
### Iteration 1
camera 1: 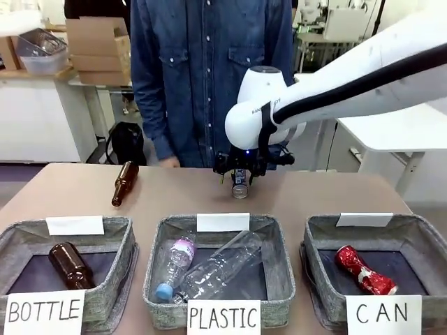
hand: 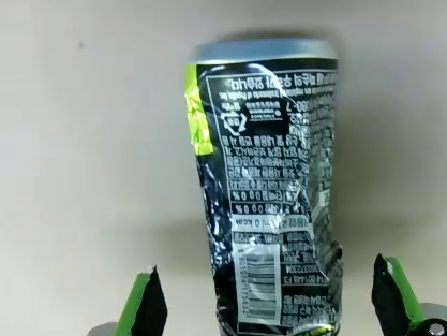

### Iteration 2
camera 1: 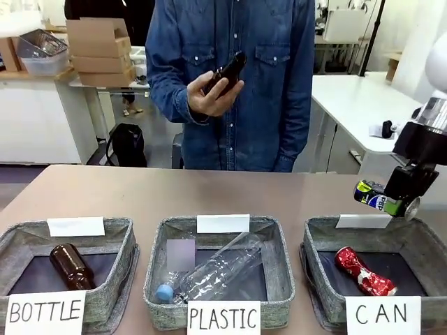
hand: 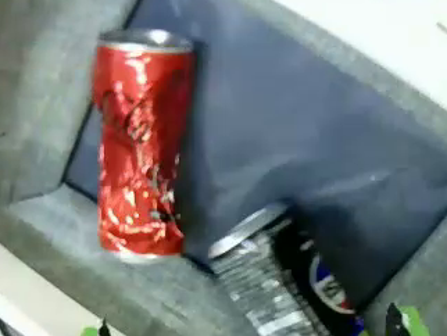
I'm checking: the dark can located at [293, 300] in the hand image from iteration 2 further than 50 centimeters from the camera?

no

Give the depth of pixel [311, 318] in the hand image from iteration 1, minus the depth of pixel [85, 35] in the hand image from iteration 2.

-14.9 centimeters

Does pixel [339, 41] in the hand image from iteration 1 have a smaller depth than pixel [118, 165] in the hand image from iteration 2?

yes

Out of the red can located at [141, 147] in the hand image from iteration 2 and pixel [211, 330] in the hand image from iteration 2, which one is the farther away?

pixel [211, 330] in the hand image from iteration 2

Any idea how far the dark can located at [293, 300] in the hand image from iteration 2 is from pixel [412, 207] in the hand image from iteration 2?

8.6 centimeters

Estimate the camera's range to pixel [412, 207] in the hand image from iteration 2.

27.2 centimeters

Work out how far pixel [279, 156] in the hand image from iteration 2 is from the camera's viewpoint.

28.7 centimeters

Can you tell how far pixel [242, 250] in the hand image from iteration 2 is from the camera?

27.6 centimeters

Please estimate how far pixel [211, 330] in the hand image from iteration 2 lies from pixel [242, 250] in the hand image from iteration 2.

7.6 centimeters

